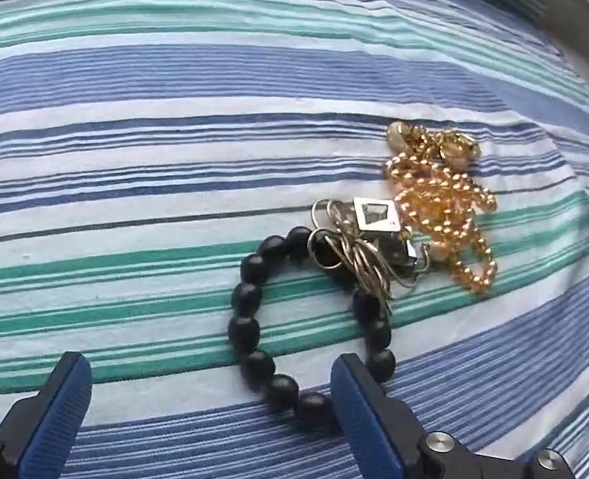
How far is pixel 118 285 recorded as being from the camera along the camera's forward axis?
141 millimetres

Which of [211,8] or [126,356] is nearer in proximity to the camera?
[126,356]

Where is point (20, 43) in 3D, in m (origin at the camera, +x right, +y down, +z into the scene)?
(-0.157, -0.123, 0.186)

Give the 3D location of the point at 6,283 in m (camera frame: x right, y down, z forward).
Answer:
(-0.106, 0.016, 0.125)

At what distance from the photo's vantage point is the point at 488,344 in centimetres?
18.5

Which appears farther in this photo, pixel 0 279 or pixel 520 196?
pixel 520 196

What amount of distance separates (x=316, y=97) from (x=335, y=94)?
0.63 inches

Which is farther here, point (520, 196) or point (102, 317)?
point (520, 196)

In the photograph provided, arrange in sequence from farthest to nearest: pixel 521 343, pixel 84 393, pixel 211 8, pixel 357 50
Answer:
pixel 357 50, pixel 211 8, pixel 521 343, pixel 84 393

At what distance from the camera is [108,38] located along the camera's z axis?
20.7 centimetres

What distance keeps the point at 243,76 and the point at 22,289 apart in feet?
0.536

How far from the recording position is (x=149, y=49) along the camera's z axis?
212 millimetres

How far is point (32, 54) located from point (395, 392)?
256mm

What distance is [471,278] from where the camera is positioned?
0.646 ft

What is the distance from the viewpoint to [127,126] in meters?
0.178

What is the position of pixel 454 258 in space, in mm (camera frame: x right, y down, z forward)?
(82, 9, 198)

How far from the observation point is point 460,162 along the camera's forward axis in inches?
9.33

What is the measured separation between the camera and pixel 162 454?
118 mm

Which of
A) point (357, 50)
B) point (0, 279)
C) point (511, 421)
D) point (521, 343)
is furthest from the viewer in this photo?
point (357, 50)

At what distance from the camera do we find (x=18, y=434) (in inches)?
2.49

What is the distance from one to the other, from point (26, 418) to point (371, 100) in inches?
9.59

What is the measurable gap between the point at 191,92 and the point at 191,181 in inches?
2.37

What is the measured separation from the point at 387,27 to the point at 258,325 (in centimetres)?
28.8
